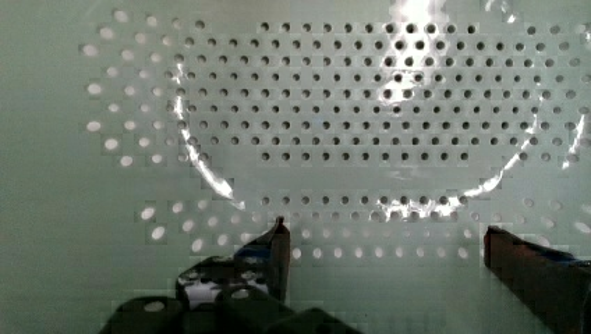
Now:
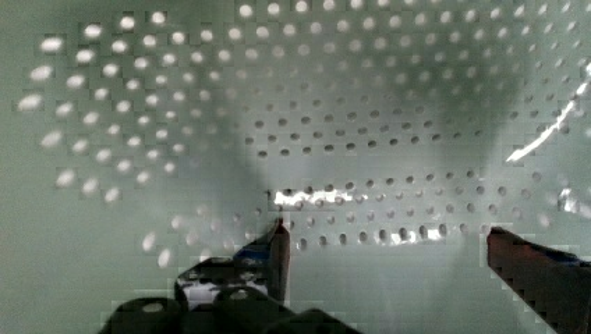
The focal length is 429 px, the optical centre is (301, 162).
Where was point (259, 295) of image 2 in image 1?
on the gripper
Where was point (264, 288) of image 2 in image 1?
on the gripper
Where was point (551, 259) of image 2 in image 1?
on the gripper
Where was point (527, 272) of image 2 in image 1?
on the gripper
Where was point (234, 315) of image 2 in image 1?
on the gripper
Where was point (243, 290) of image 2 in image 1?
on the gripper
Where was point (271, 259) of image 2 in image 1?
on the gripper
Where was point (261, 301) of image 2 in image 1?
on the gripper
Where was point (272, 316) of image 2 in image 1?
on the gripper
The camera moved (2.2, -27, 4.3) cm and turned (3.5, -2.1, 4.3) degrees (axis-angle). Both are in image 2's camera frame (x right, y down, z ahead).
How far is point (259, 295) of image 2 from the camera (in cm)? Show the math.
Same point in image 1: it moves with the camera, so can't triangulate
Estimated depth: about 10.4 cm
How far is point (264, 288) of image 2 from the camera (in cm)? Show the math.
Same point in image 1: it moves with the camera, so can't triangulate
Estimated depth: about 10.9 cm
